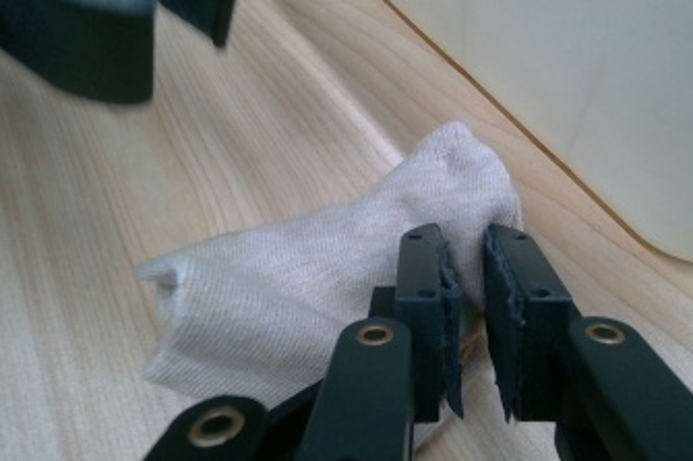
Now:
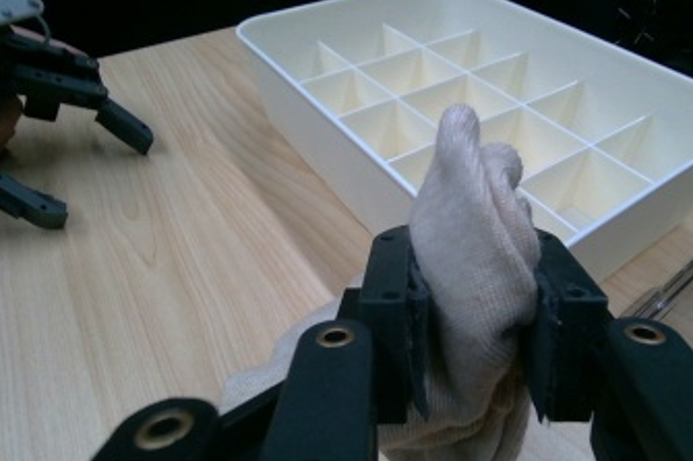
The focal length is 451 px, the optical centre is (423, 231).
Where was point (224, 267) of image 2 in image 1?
[236, 121]
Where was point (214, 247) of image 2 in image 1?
[218, 89]
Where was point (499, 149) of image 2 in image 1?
moved
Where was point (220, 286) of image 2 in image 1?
[230, 149]
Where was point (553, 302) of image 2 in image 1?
on the gripper
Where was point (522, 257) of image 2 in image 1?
moved
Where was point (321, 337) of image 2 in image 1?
on the gripper
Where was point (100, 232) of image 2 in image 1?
hidden
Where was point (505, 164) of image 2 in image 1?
moved
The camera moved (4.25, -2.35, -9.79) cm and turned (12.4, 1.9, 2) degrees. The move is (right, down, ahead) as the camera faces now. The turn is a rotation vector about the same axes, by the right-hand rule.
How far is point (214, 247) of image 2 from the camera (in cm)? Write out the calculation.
Match in image 1: (218, 89)
Lens distortion: small
Without the rotation = (218, 89) rotated by (-12.4, -1.9, -2) degrees = (206, 197)
Shift in y = 197 - 247 = -50 px
Pixels from centre = 197 - 231 = -34 px
Depth = (focal length * move down - pixels from centre * move ahead) / shift = (451 * (-2.35) - (-34) * (-9.79)) / (-50) = (-1059.85 - 332.86) / (-50) = -1392.71 / (-50) = 27.9 cm
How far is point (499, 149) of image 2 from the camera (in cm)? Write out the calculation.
Match in image 1: it moved, so can't triangulate
Depth: about 9.1 cm
